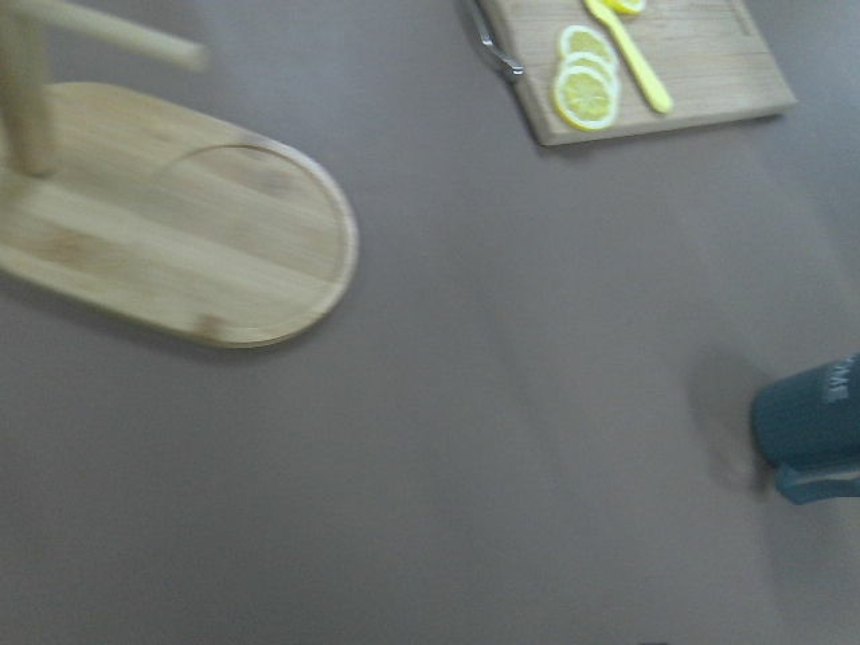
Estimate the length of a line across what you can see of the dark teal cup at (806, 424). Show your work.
Real size ≈ 9.2 cm
Edges: (806, 371), (806, 501)
Size in pixels = 501 - 371 = 130 px
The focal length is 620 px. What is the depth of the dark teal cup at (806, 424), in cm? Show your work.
Depth = focal length × real size / size in pixels = 620 × 9.2 / 130 = 43.9 cm
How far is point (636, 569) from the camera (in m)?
0.40
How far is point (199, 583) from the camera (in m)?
0.30
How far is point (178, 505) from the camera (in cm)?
31.2
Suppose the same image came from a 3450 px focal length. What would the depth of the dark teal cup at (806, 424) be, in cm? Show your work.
Depth = focal length × real size / size in pixels = 3450 × 9.2 / 130 = 244.2 cm
